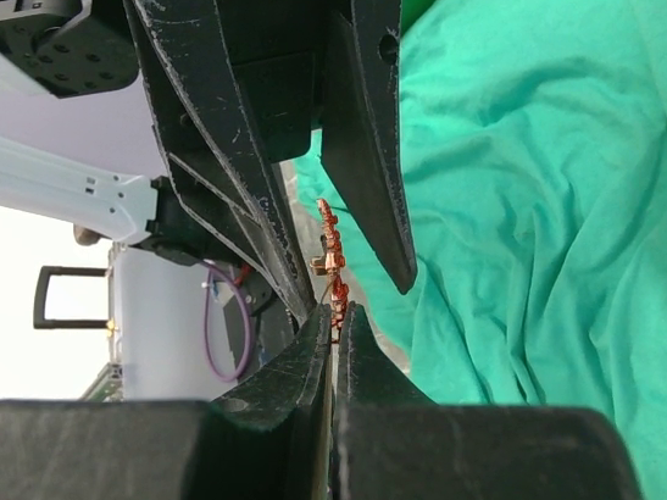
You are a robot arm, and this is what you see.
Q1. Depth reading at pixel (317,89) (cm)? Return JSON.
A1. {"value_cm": 18.3}

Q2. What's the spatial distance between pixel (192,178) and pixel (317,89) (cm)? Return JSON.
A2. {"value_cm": 5.9}

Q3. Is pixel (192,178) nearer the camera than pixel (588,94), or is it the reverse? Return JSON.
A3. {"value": "pixel (192,178)"}

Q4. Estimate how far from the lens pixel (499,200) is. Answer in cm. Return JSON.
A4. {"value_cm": 35.1}

